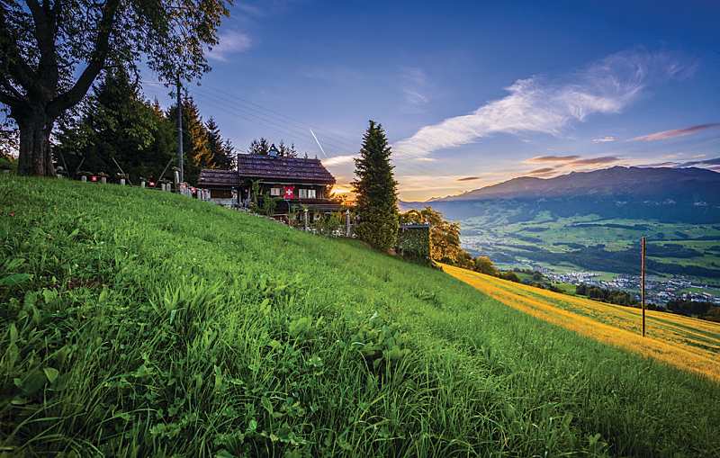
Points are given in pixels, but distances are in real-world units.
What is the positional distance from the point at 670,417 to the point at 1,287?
689 cm

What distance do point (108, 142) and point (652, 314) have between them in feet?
210

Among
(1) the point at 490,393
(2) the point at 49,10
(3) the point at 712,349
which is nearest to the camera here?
(1) the point at 490,393

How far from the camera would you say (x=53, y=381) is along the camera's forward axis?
1470 millimetres

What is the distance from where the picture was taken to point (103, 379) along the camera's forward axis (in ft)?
5.39

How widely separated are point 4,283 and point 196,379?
6.90 feet

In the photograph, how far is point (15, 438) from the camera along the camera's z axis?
1.28 metres

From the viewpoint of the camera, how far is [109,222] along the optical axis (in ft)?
16.0

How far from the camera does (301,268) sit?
5.95 m

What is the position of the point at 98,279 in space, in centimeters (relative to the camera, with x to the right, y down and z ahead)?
(-285, 55, 291)

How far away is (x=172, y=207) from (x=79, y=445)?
31.1ft

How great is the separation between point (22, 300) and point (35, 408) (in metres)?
1.55

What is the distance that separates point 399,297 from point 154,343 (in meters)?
4.78

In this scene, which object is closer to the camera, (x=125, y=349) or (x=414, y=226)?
(x=125, y=349)

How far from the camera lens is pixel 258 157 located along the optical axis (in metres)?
33.4

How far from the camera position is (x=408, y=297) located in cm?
633

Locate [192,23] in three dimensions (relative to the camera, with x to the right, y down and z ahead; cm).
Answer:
(-824, -1007, 1311)

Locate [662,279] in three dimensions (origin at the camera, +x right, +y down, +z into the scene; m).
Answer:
(82.71, 13.76, 72.94)

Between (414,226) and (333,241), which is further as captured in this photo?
(414,226)

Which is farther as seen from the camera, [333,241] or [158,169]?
[158,169]

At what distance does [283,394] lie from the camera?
6.23 ft

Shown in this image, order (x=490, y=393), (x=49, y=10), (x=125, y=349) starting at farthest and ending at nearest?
(x=49, y=10) > (x=490, y=393) > (x=125, y=349)

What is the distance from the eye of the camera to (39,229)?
11.9 ft
